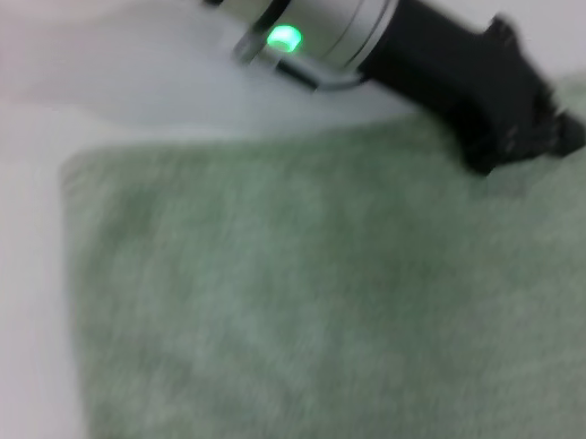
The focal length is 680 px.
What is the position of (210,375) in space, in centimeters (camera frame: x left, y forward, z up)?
(3.7, 30.9, -7.0)

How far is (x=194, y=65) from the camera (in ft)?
1.287

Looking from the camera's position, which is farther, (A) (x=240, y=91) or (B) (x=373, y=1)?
(A) (x=240, y=91)

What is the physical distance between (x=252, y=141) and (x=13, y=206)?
0.403 feet

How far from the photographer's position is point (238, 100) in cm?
38.3

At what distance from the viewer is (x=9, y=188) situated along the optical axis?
13.65 inches

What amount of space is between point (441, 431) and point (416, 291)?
0.068 m

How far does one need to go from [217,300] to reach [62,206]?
91mm

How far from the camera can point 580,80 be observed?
0.411 m

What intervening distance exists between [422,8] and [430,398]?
0.177 m

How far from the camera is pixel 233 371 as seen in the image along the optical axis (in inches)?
12.21

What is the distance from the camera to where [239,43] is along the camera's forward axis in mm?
392

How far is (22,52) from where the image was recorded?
38.4 cm

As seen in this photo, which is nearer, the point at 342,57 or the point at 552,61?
the point at 342,57

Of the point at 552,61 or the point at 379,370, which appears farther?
the point at 552,61

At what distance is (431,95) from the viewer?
1.061 feet

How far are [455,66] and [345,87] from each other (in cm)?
8.9

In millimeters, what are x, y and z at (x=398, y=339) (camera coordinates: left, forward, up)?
(-50, 324, -58)

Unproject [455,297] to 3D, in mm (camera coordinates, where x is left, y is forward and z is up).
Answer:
(-81, 336, -38)

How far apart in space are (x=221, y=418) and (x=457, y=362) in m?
0.113

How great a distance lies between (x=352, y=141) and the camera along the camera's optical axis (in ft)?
1.233
